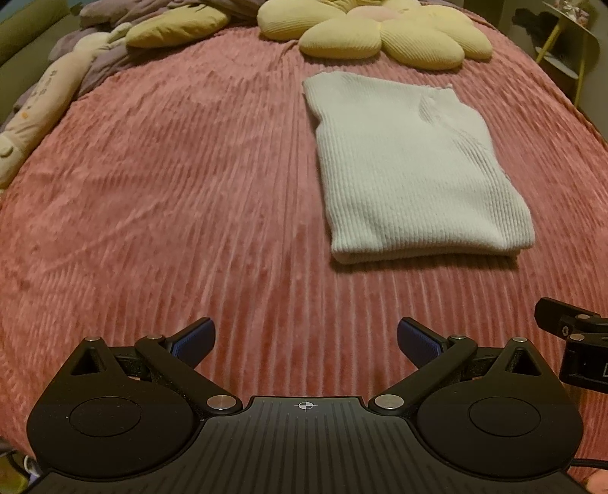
[INFO] point <325, 301> depth value: 0.224 m
[INFO] 3D distance between point <130, 393> and point <243, 331>: 0.160 m
[INFO] direct distance point <129, 203>–point <433, 281>: 0.348 m
[INFO] closest to lens, point <194, 137> or point <130, 393>: point <130, 393>
